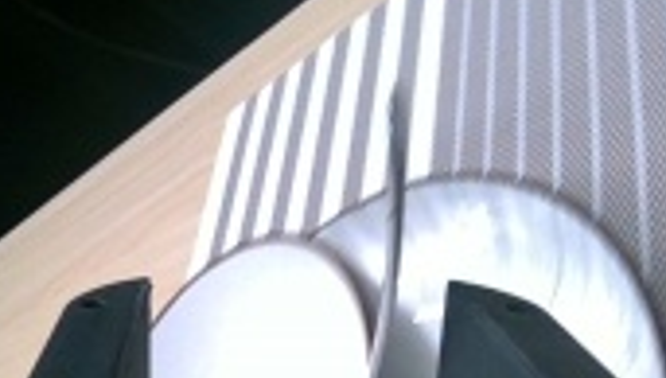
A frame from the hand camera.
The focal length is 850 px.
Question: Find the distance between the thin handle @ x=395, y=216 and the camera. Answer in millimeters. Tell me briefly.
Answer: Looking through the camera, the thin handle @ x=395, y=216 is about 256 millimeters away.

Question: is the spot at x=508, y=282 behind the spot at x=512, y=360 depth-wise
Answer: yes

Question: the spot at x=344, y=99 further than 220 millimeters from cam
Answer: yes

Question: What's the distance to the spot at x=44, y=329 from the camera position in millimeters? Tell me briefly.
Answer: The camera sees the spot at x=44, y=329 at a depth of 523 millimeters.

